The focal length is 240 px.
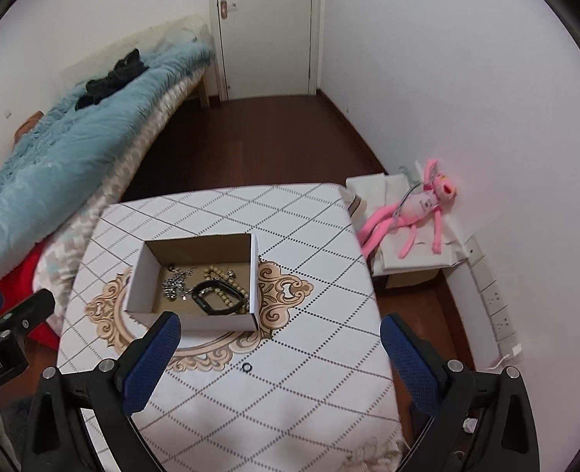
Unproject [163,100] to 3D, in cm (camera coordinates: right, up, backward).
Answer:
(-60.3, 66.9, -91.0)

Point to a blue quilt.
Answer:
[57,144]

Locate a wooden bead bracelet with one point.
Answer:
(220,273)

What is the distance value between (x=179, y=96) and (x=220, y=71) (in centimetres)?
98.0

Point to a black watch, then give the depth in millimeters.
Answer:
(216,297), 339 millimeters

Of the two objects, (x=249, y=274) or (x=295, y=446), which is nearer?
(x=295, y=446)

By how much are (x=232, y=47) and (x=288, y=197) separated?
1.96 m

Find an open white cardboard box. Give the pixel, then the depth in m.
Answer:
(255,284), 0.286 m

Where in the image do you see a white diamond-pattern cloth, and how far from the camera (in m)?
[321, 292], 0.351 m

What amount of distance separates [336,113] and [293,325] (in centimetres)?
179.8

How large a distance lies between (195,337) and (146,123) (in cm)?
87.2

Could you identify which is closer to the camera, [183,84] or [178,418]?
[178,418]

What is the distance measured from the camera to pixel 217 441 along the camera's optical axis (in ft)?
0.69

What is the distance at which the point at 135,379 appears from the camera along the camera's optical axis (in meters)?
0.06

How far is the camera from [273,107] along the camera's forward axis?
72.40 inches

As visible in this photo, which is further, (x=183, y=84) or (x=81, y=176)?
(x=183, y=84)

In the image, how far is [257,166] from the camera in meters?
1.29

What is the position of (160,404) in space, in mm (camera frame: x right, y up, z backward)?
(-175, -229, -230)

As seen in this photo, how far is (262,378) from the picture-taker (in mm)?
270

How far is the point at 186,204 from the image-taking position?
463 millimetres

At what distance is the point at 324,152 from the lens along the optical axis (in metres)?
1.39

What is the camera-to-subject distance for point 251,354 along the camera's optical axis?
0.955 feet

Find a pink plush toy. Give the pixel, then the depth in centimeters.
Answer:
(418, 210), 73.0 centimeters
